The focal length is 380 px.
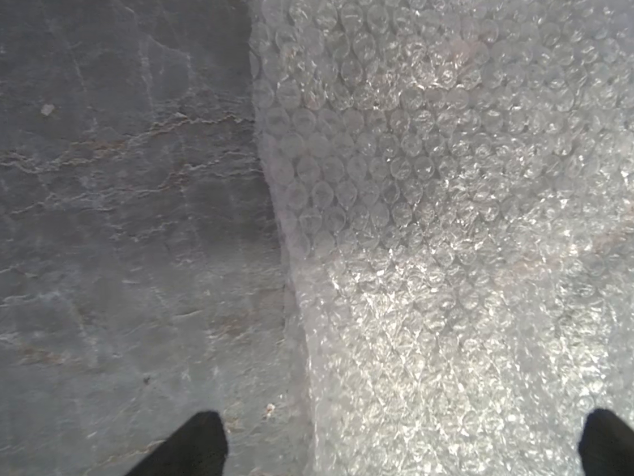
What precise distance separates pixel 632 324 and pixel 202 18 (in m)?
0.24

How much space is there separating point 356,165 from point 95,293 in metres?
0.12

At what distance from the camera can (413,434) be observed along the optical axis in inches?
7.10

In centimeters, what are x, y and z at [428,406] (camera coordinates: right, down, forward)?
(5.4, 7.5, 17.8)

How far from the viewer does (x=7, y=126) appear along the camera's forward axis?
17.1 cm

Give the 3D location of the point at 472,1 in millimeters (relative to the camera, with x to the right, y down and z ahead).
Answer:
(69, -98, 154)

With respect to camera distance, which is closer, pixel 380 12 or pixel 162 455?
pixel 162 455

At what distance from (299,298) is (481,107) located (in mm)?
114

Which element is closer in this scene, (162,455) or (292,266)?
(162,455)

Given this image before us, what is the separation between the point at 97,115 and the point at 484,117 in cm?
16.0

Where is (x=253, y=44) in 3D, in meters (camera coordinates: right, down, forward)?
(-0.024, -0.075, 0.161)

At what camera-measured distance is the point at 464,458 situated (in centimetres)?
18.1

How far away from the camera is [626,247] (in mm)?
164

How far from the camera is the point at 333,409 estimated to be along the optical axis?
7.10 inches

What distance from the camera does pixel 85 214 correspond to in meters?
0.17

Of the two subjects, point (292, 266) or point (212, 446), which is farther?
point (292, 266)

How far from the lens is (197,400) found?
183 millimetres

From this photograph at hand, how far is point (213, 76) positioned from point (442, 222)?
11.3cm

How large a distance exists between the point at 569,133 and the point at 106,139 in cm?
20.0

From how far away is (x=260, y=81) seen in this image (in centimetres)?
16.3

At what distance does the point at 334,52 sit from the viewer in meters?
0.16
